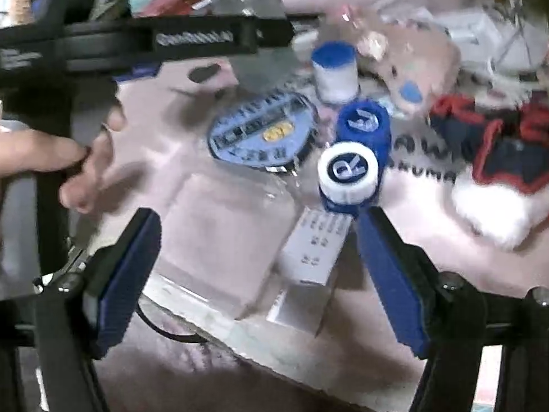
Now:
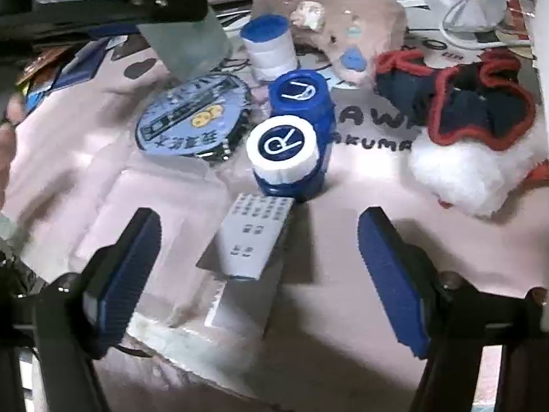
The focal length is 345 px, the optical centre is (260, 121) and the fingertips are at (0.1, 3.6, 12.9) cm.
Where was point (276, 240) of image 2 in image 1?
[338, 253]
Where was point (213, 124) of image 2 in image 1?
[284, 141]
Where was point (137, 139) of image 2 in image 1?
[210, 146]
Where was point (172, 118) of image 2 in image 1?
[244, 131]
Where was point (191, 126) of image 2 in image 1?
[263, 140]
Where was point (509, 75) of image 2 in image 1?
[544, 128]
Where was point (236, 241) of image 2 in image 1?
[305, 251]
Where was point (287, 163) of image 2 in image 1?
[352, 186]
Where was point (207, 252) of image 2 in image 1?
[275, 257]
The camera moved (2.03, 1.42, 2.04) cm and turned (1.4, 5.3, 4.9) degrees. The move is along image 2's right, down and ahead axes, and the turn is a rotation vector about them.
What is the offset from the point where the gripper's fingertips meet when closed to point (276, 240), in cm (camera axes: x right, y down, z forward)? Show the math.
In image 1: (338, 253)
Lens distortion: too large to triangulate
Estimated depth ~ 12.4 cm
Right of the camera ~ 0.6 cm
Down from the camera ~ 4.5 cm
From the fingertips = (right, down, depth) - fingertips = (0.6, 4.5, 12.4) - (0.1, 3.6, 12.9) = (0.5, 0.9, -0.5) cm
If I closed now, would that point be between the fingertips? yes
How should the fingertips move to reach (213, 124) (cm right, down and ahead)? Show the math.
In image 1: (284, 141)
Lens distortion: small
With the camera's turn undone = (284, 141) rotated by (-1.4, -5.3, -4.9) degrees = (254, 149)
Disparity in x = 254 - 213 = 41 px
Pixels from centre = 254 - 260 = -6 px
Depth = (focal length * move right - pixels from centre * move ahead) / disparity = (345 * 2.03 - (-6) * 2.04) / 41 = (700.35 - (-12.24)) / 41 = 712.59 / 41 = 17.4 cm
Right of the camera = (x - centre x) * depth / focal length = (213 - 260) * 17.4 / 345 = -2.4 cm
Down from the camera = (y - centre y) * depth / focal length = (124 - 121) * 17.4 / 345 = 0.2 cm
From the fingertips = (right, down, depth) - fingertips = (-2.4, 0.2, 17.4) - (0.1, 3.6, 12.9) = (-2.5, -3.4, 4.5) cm
If I closed now, would that point be between the fingertips? no
